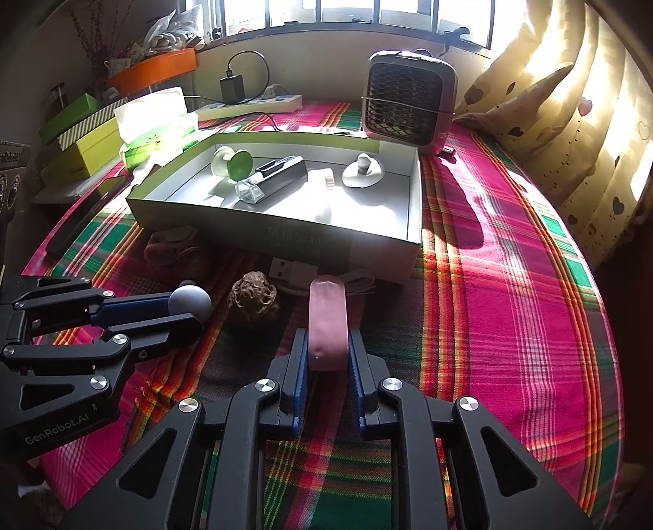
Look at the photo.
Is the gap between the camera and the open box located at (286,237) smaller than 20 cm?
Yes

Could you estimate how far the pink-and-white space heater located at (409,104) is from the camera?
23.3 cm

What depth does the camera see the spot at pixel (223,402) at?
7.3 cm

Would you say the pink case located at (327,326) sits under 6 cm away from the camera?
No

i need the depth for the white power strip located at (249,105)
41.3 cm

